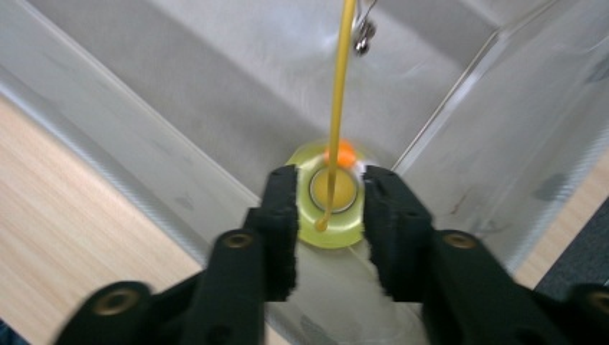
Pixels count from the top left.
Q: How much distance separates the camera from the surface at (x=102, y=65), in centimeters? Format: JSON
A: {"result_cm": 30.7}
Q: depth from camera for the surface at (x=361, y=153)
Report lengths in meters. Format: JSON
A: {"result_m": 0.293}
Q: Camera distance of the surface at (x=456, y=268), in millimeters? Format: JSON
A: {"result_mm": 63}
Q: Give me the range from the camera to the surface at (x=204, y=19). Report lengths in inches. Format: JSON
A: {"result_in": 12.0}
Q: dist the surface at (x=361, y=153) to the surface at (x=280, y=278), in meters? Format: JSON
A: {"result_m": 0.222}
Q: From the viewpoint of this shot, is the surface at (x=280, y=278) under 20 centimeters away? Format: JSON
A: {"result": true}
